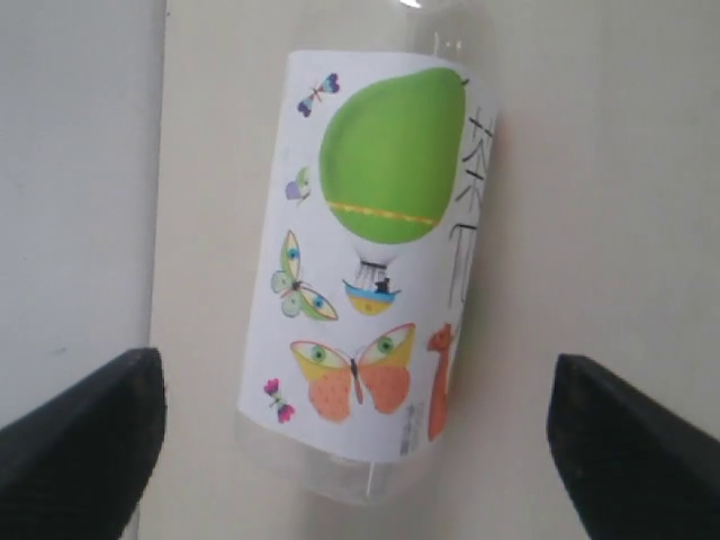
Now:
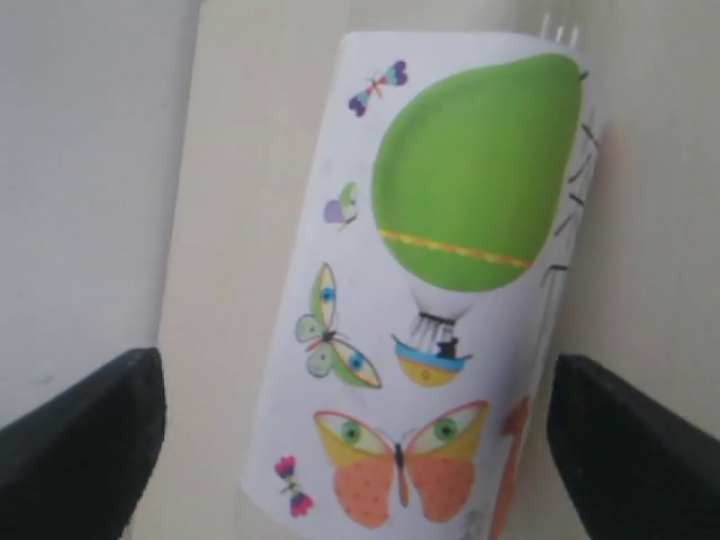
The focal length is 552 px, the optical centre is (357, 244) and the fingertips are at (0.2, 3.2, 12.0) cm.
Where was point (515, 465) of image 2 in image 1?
[446, 378]
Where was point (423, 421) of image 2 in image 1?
[369, 340]
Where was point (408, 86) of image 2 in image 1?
[340, 93]
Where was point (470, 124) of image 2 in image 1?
[386, 120]
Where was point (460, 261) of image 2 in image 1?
[387, 222]
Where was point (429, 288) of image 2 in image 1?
[366, 243]
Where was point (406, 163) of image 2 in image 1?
[343, 151]
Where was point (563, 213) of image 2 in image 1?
[461, 184]
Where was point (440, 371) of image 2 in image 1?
[379, 303]
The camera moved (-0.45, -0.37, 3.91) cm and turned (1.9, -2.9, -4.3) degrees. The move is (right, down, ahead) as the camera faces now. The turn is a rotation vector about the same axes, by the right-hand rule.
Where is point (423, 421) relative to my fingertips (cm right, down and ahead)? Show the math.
In image 1: (369, 340)
Lens distortion: small
Corrected for the turn = (369, 340) rotated by (-1.9, 2.9, 4.3) degrees = (389, 361)
Shift in y = 361 - 421 = -60 px
Pixels from centre = 361 - 244 = 117 px
Depth = (focal length * move down - pixels from centre * move ahead) / shift = (552 * (-0.37) - 117 * 3.91) / (-60) = (-204.24 - 457.47) / (-60) = -661.71 / (-60) = 11.0 cm
Right of the camera = (x - centre x) * depth / focal length = (423 - 357) * 11.0 / 552 = 1.3 cm
Down from the camera = (y - centre y) * depth / focal length = (421 - 244) * 11.0 / 552 = 3.5 cm
Offset = (right, down, depth) - fingertips = (1.3, 3.5, 11.0) - (0.2, 3.2, 12.0) = (1.1, 0.3, -1.0) cm
Is that point where the fingertips would close? yes
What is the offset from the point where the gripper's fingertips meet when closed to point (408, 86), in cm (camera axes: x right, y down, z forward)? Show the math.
In image 1: (340, 93)
Lens distortion: small
Corrected for the turn = (340, 93) rotated by (-1.9, 2.9, 4.3) degrees = (379, 113)
Shift in x = 379 - 408 = -29 px
Pixels from centre = 379 - 357 = 22 px
Depth = (focal length * move right - pixels from centre * move ahead) / shift = (552 * (-0.45) - 22 * 3.91) / (-29) = (-248.4 - 86.02) / (-29) = -334.42 / (-29) = 11.5 cm
Right of the camera = (x - centre x) * depth / focal length = (408 - 357) * 11.5 / 552 = 1.1 cm
Down from the camera = (y - centre y) * depth / focal length = (86 - 244) * 11.5 / 552 = -3.3 cm
Offset = (right, down, depth) - fingertips = (1.1, -3.3, 11.5) - (0.2, 3.2, 12.0) = (0.9, -6.5, -0.5) cm
Is that point where the fingertips would close? no
